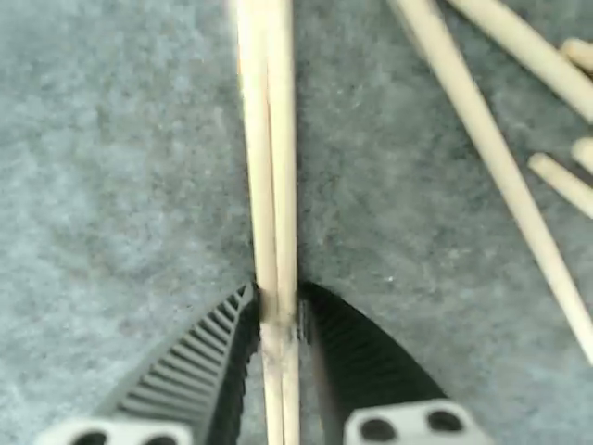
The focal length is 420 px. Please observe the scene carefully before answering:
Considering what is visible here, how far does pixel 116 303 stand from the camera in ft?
0.416

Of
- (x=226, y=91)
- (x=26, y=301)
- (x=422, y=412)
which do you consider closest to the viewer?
(x=422, y=412)

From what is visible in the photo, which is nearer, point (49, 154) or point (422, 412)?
point (422, 412)

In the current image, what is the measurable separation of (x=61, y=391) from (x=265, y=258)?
9.1 centimetres

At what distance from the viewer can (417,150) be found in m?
0.100

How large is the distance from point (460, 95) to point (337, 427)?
0.072m

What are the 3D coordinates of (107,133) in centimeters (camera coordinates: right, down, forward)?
(-4.5, -2.2, 10.2)

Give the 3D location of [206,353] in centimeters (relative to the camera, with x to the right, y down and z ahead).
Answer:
(-2.0, 3.0, 9.6)

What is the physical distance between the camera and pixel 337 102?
0.314ft

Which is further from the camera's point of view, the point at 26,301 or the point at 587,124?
the point at 26,301

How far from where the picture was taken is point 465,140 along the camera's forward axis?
0.324 feet

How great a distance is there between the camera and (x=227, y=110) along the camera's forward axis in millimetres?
99

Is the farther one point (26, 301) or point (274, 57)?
point (26, 301)

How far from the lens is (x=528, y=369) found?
0.132m

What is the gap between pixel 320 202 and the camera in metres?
0.108

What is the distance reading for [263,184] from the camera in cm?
10.8

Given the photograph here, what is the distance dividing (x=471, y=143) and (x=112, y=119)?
0.085 m

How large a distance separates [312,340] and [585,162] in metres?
0.077

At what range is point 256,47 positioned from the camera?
0.092 meters

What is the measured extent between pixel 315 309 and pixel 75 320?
0.075 metres

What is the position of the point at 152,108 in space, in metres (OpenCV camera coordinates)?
(-0.033, -0.027, 0.099)

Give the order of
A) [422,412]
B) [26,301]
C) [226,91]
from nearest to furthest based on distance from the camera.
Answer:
[422,412] < [226,91] < [26,301]

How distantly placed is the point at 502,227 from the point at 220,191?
0.074 m
